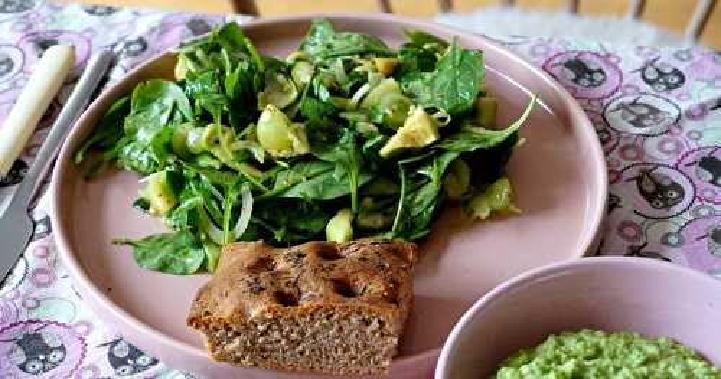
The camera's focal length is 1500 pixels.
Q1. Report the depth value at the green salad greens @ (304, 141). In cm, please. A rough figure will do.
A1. 68

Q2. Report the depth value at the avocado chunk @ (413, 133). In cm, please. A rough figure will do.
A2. 68

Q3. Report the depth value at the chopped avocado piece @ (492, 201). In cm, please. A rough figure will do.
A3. 68

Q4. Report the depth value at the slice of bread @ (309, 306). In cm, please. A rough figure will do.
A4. 59

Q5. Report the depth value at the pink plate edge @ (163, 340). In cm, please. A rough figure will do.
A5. 63

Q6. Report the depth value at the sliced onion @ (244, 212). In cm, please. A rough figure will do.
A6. 67

